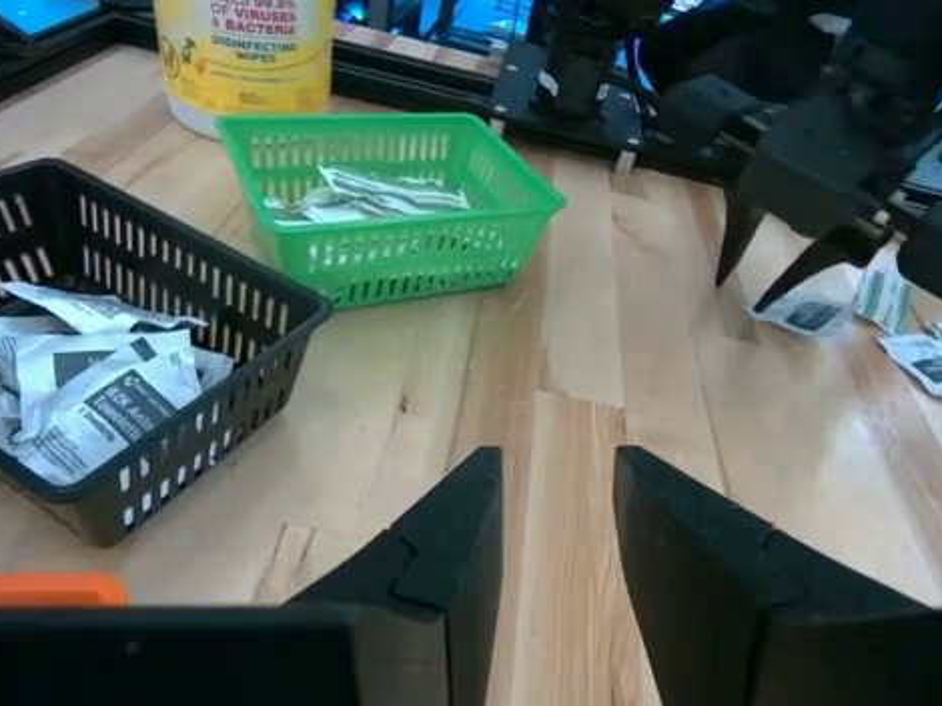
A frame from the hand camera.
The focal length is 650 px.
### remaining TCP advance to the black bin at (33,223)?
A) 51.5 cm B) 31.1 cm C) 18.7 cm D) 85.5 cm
C

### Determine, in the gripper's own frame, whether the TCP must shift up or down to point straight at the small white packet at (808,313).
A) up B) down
B

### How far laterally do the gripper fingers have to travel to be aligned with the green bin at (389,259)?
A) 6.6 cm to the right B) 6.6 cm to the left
B

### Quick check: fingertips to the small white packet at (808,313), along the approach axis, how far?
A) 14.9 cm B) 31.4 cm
B

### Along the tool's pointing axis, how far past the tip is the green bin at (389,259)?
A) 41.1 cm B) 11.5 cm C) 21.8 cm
C

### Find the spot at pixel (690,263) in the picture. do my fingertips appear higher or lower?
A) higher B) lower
B

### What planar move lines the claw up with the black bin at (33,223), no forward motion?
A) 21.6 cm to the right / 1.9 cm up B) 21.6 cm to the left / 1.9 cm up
B

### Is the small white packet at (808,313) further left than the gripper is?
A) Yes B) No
B

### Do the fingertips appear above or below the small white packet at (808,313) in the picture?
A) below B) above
A

